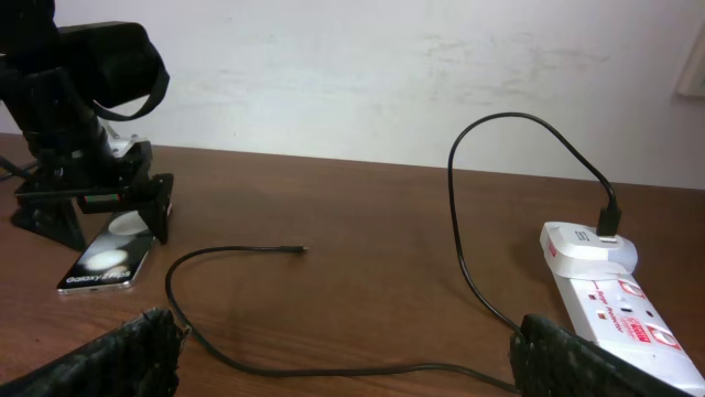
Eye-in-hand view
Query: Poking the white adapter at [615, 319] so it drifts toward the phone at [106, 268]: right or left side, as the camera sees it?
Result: right
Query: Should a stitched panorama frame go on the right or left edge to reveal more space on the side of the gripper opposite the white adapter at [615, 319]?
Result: left
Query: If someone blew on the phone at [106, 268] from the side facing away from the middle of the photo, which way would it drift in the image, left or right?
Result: right
